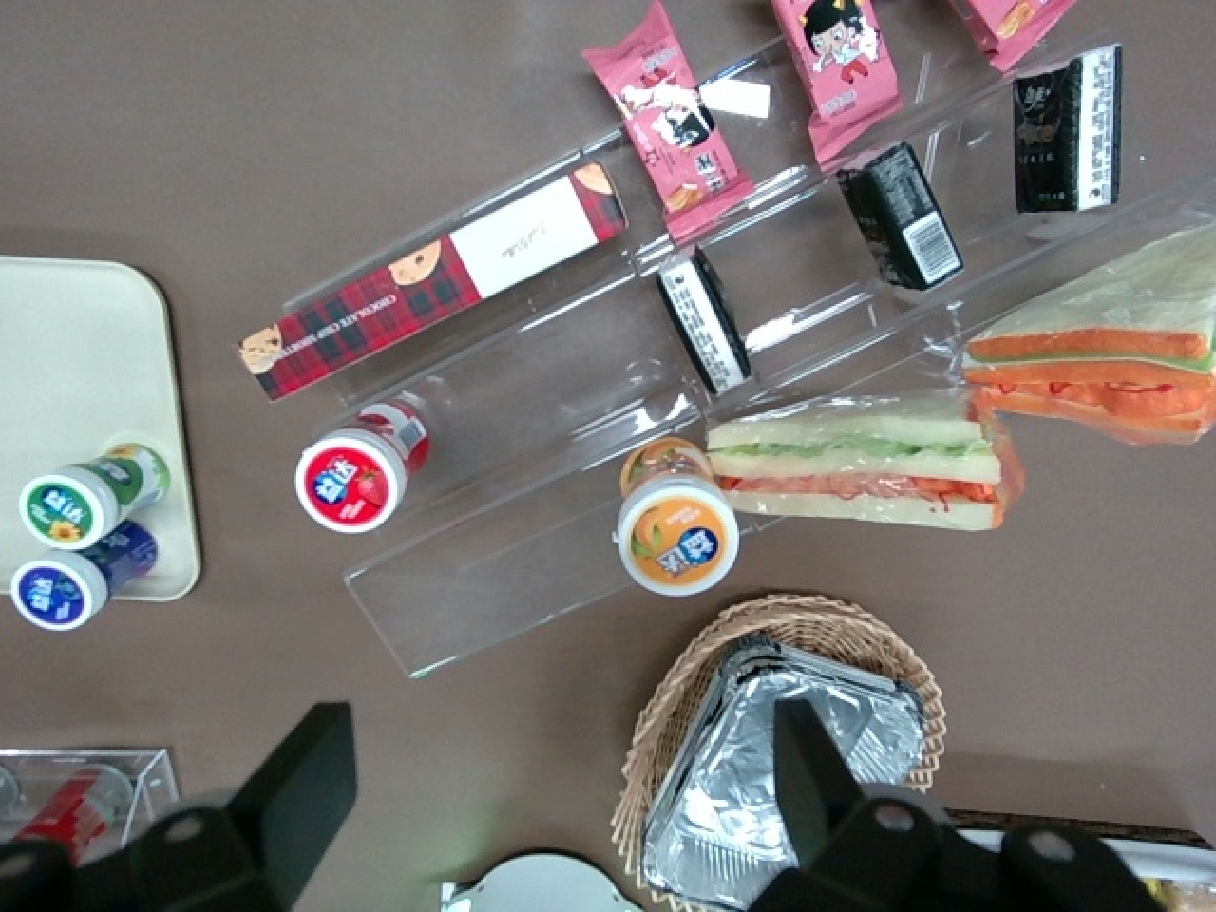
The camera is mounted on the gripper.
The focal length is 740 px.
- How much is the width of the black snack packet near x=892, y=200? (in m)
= 0.039
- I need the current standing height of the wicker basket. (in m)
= 0.069
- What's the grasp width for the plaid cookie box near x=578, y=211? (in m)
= 0.038
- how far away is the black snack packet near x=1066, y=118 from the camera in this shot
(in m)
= 0.362
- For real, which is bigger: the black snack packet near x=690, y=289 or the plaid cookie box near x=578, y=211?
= plaid cookie box
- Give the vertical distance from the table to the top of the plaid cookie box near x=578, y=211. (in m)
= 0.115
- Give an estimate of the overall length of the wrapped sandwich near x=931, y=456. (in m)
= 0.146
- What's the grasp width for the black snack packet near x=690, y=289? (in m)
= 0.028
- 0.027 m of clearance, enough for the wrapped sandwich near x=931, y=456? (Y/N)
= N.
